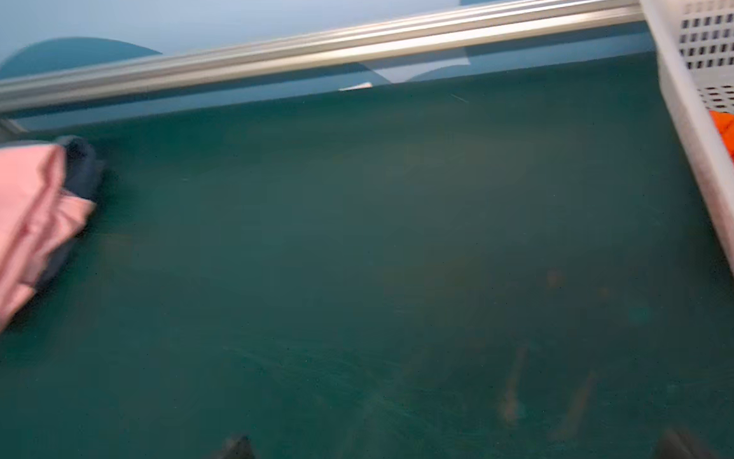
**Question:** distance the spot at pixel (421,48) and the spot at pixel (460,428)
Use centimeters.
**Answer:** 38.1 cm

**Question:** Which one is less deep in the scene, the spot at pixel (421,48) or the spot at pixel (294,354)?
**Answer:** the spot at pixel (294,354)

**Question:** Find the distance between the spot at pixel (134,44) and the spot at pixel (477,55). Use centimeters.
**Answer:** 45.9 cm

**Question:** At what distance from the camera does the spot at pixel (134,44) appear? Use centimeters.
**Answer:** 63.7 cm

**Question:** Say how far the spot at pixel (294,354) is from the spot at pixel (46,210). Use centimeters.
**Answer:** 35.7 cm

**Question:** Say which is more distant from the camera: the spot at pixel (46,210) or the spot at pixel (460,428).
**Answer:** the spot at pixel (46,210)

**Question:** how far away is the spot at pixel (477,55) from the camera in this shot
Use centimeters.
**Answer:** 51.7 cm

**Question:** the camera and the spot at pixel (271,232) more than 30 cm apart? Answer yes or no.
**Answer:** yes

